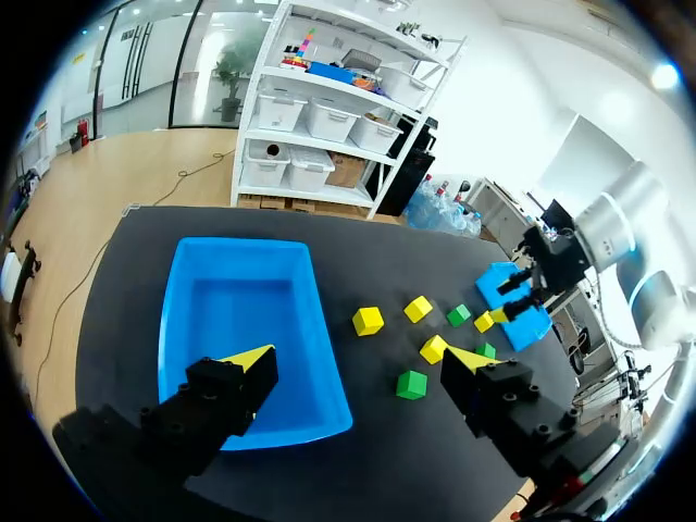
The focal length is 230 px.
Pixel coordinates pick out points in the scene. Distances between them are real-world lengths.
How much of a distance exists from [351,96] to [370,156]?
1.956 ft

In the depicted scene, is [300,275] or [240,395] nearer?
[240,395]

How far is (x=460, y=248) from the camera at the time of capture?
2.123ft

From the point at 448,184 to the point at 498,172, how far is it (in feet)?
2.949

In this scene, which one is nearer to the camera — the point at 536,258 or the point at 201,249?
the point at 201,249

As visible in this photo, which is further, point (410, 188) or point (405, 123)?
point (410, 188)

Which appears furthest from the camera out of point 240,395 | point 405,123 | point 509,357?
point 405,123

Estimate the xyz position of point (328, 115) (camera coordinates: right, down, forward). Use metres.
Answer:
(-0.178, -0.899, 1.151)

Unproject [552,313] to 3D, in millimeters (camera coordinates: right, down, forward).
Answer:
(2402, 590, 2030)

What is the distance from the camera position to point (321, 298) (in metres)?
0.335

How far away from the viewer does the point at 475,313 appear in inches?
18.27

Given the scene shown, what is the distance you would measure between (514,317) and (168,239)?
1.849 feet

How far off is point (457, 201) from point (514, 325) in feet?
5.909

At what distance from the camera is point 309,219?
0.445 meters

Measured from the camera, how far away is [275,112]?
106.5 cm

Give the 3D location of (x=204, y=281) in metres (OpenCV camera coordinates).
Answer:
(-0.212, 0.021, 0.265)

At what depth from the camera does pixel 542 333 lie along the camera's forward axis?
0.420 metres

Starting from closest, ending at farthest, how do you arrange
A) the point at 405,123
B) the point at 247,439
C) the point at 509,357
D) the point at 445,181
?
the point at 247,439 → the point at 509,357 → the point at 405,123 → the point at 445,181

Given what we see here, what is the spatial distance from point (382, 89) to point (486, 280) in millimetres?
1455

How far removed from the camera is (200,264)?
0.249 m

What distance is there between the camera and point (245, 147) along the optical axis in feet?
3.963

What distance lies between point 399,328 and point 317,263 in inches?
6.78

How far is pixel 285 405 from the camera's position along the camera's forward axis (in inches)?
8.41
